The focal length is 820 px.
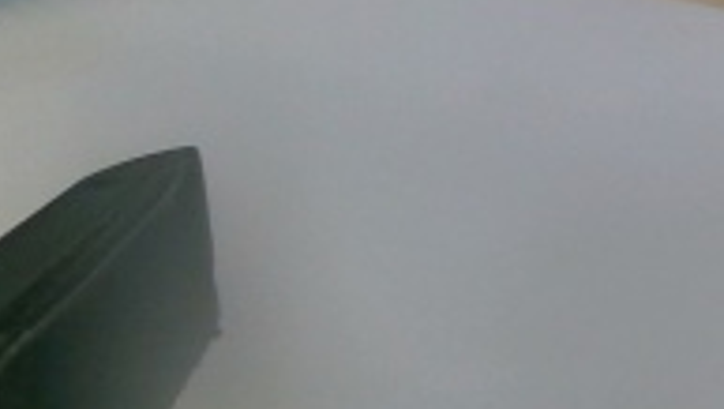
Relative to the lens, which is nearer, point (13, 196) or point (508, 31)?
point (13, 196)

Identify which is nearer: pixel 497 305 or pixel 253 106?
pixel 497 305

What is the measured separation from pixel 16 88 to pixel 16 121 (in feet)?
0.116

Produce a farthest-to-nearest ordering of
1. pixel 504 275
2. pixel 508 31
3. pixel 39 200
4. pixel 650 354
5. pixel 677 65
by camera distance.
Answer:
pixel 508 31
pixel 677 65
pixel 39 200
pixel 504 275
pixel 650 354

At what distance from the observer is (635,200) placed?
270mm

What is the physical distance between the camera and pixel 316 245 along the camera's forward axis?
27.0 cm

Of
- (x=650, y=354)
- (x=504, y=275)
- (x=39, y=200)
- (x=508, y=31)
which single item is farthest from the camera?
(x=508, y=31)

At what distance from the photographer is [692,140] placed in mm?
297

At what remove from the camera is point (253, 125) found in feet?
1.123

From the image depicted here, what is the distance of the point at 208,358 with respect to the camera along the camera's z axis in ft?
0.771

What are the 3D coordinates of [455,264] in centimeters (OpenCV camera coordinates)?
(2.9, 1.8, 25.3)

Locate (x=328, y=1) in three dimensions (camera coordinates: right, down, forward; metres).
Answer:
(-0.018, -0.112, 0.455)

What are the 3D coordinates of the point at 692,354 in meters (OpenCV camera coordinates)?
(0.088, 0.041, 0.210)

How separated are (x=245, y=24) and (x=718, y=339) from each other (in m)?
0.301

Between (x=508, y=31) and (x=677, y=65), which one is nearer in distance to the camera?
(x=677, y=65)

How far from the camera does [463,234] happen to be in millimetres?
266

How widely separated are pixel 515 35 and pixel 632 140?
0.370 feet

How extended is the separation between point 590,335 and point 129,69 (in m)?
0.266

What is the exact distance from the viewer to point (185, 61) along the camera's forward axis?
0.402 metres

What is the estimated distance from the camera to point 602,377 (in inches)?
8.24

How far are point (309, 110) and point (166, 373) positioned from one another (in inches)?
10.64

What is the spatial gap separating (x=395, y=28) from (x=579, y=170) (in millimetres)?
162

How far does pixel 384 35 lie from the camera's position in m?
0.408
